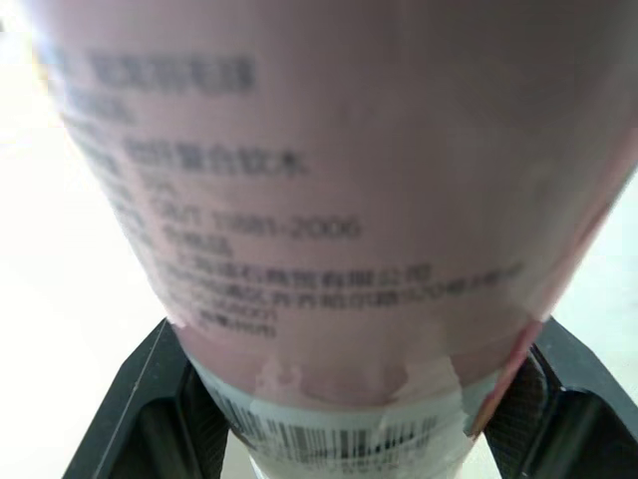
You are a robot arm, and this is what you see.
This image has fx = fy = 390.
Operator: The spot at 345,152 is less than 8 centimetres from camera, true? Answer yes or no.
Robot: Yes.
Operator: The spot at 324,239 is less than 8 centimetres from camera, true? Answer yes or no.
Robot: Yes.
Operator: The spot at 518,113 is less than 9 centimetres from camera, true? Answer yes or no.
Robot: Yes.
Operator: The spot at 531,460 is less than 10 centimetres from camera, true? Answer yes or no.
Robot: Yes.
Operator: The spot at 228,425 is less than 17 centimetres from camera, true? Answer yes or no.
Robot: Yes.
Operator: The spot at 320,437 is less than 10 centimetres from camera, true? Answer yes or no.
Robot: Yes.
